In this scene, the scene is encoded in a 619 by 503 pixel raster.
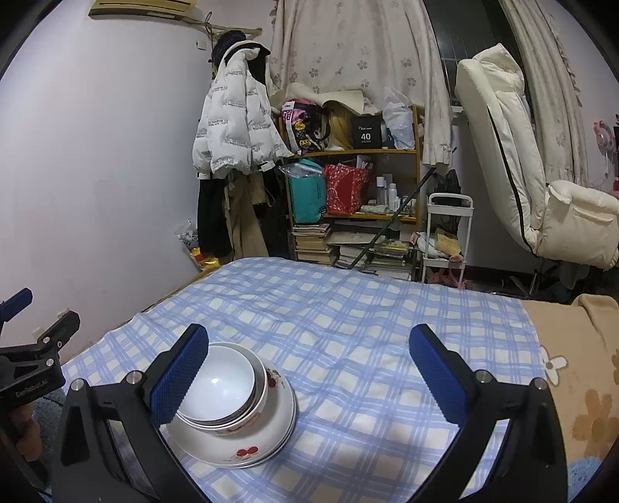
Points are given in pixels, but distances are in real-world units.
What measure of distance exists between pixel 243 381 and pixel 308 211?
104.6 cm

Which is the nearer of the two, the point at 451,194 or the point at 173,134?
the point at 451,194

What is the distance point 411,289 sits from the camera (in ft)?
1.710

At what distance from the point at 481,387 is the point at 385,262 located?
48.56 inches

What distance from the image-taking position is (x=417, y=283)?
0.548 m

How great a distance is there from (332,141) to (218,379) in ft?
3.815

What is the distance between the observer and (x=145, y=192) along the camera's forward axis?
1077mm

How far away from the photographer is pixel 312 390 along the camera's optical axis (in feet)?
1.012

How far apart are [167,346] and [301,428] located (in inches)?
12.51

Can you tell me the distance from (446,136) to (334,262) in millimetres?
890

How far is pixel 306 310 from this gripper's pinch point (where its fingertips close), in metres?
0.357

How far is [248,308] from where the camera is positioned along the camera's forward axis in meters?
0.498

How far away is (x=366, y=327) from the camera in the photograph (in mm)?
427

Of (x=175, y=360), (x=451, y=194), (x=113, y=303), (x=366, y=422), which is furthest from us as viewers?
(x=113, y=303)

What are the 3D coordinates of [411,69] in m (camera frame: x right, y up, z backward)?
(0.553, 1.008, -0.898)

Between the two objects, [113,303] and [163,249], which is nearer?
[113,303]

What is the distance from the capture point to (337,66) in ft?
3.503

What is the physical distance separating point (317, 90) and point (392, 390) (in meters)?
1.525

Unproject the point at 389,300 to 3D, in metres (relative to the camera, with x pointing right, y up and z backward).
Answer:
(0.175, -0.095, -0.496)

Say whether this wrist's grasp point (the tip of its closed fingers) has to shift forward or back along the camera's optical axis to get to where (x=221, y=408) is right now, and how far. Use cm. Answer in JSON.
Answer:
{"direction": "forward", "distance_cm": 7.9}

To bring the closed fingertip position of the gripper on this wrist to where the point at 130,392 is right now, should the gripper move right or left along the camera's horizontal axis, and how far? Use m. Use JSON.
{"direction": "left", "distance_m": 0.059}

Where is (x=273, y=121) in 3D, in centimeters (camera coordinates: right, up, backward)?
(-18.7, 71.9, -111.3)

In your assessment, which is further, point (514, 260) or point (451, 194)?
point (514, 260)

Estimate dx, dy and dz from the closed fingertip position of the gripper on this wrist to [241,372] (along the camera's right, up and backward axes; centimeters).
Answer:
(-8.2, -10.2, -12.7)

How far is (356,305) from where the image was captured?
49.5cm

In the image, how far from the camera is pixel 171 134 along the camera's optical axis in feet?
3.716

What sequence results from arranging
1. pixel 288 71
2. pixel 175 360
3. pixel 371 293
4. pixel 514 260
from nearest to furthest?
pixel 175 360 < pixel 371 293 < pixel 514 260 < pixel 288 71
